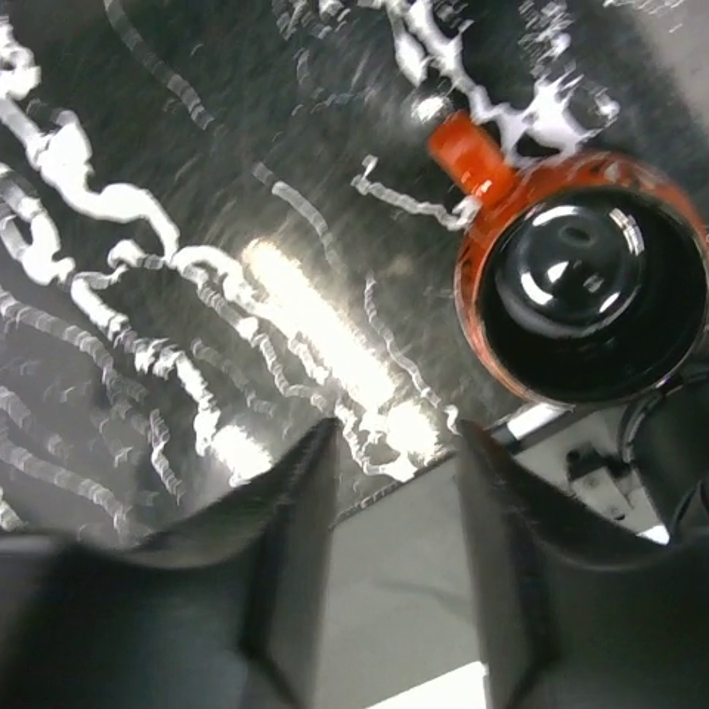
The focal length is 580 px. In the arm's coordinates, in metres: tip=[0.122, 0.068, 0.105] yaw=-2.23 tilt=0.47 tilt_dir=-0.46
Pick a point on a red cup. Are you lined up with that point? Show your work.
Red cup: pixel (584, 273)
Where the gripper would land: (424, 310)
Gap right in the picture ≈ 0.060 m
Gap up in the picture ≈ 0.020 m
Picture right, in the arm's axes = (cos(yaw), sin(yaw)) = (cos(-2.23), sin(-2.23)) = (-0.612, -0.790)
Picture up, in the arm's axes = (-sin(yaw), cos(yaw)) = (0.790, -0.612)
Move = gap right · picture right + gap up · picture up = 0.060 · (-0.612, -0.790) + 0.020 · (0.790, -0.612) = (-0.021, -0.060) m
Target = tip + move = (0.122, 0.068) + (-0.021, -0.060) = (0.101, 0.008) m
Length of the move = √((-0.021)² + (-0.060)²) = 0.064 m
Lined up (within 0.02 m)? 0.064 ≥ 0.02, so no
